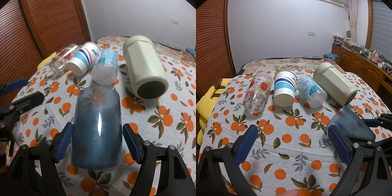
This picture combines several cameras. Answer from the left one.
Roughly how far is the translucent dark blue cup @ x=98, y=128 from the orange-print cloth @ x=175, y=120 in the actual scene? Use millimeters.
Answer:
156 mm
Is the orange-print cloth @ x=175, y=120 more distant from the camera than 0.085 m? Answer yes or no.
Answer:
Yes
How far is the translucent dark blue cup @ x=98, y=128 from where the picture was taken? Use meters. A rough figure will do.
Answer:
0.09 m
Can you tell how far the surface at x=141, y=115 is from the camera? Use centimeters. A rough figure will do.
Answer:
15 cm
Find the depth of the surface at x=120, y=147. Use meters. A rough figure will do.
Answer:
0.09 m
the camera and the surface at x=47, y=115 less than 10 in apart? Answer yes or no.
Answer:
Yes
